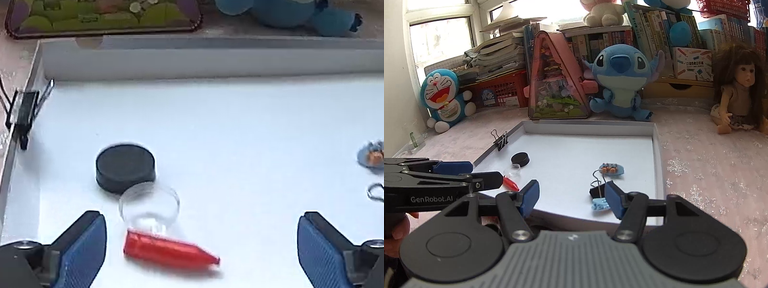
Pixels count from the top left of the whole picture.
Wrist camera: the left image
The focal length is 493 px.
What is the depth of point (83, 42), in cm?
35.3
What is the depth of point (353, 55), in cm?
39.2
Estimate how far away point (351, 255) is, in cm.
10.0
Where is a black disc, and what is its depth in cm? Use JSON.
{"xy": [124, 168], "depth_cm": 26.3}
